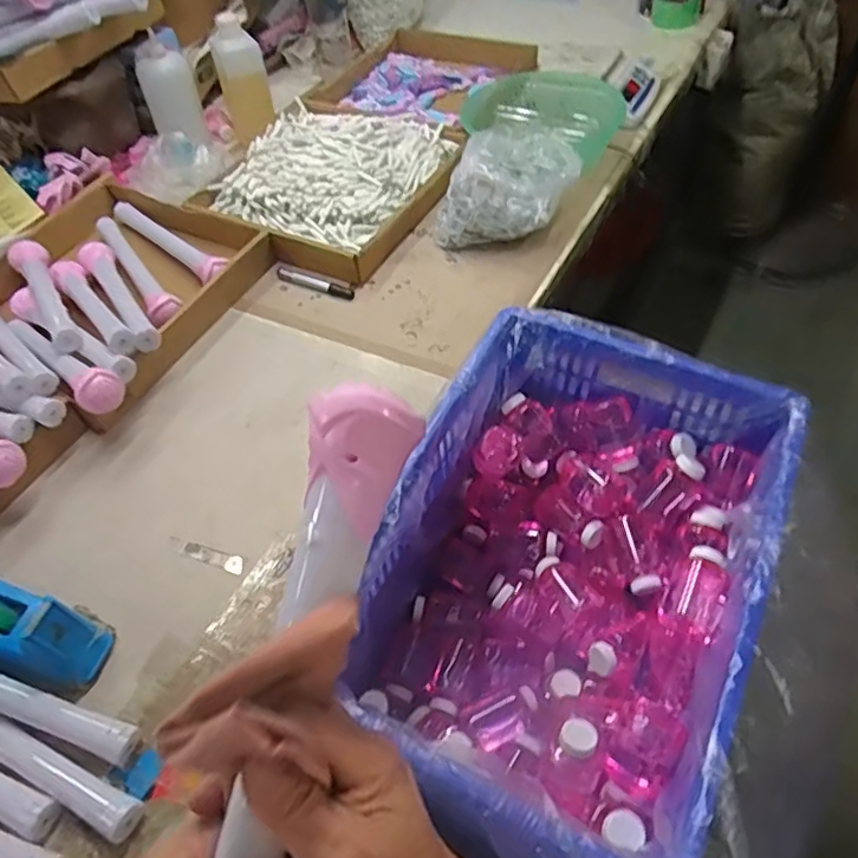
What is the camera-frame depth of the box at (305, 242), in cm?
113.4
